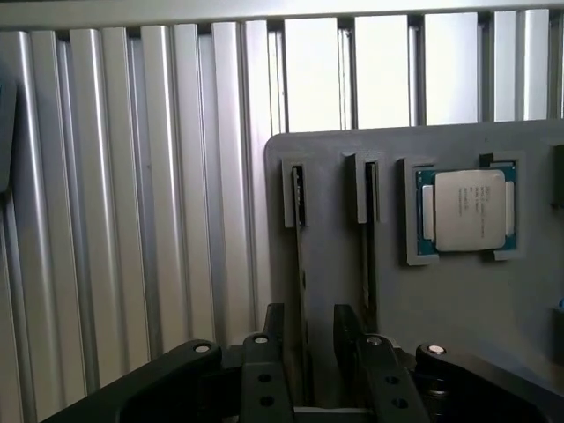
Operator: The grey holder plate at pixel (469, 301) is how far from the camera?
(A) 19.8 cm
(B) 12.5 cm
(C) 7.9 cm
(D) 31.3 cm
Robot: (A) 19.8 cm
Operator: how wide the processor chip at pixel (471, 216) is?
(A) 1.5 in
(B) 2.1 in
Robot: (A) 1.5 in
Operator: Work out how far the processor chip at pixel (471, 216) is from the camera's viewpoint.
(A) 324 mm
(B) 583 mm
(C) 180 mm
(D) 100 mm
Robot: (C) 180 mm
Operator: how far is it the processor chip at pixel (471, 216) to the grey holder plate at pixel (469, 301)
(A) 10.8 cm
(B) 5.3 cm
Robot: (B) 5.3 cm
